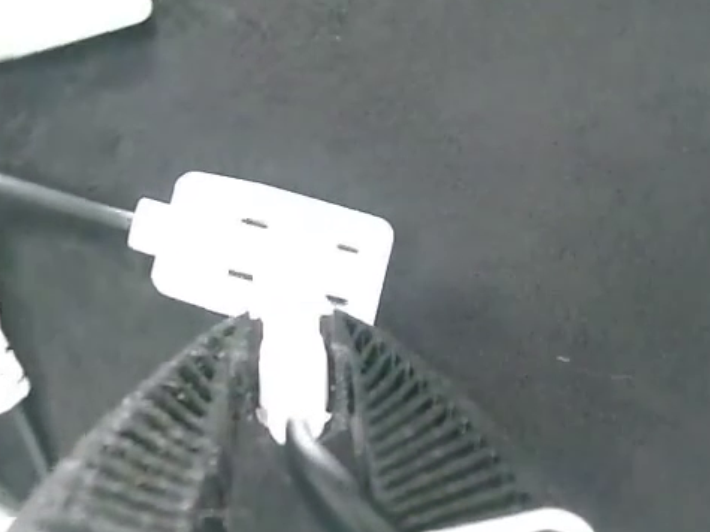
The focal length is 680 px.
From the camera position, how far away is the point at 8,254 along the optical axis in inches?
6.28

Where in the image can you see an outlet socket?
(266, 248)

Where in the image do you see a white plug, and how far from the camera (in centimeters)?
[293, 377], 12.0 centimeters

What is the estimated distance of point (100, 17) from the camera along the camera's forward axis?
0.150 metres

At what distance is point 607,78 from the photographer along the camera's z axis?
190 mm

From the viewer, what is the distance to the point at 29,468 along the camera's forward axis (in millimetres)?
161

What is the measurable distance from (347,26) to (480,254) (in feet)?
0.229

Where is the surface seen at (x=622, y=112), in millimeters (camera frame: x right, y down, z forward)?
(75, -43, 191)

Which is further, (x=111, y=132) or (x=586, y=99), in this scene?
(x=586, y=99)

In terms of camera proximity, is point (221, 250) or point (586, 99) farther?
point (586, 99)

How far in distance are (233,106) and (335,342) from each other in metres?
0.077

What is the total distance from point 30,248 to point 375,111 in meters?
0.092

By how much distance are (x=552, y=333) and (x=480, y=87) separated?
70 mm

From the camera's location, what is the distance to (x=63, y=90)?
0.161 meters

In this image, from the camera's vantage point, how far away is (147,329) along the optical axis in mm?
166

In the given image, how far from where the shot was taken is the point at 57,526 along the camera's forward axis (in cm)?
8.1

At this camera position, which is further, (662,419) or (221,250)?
(662,419)

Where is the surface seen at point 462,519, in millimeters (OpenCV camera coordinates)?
(13, 31, 84)

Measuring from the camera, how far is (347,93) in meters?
0.175
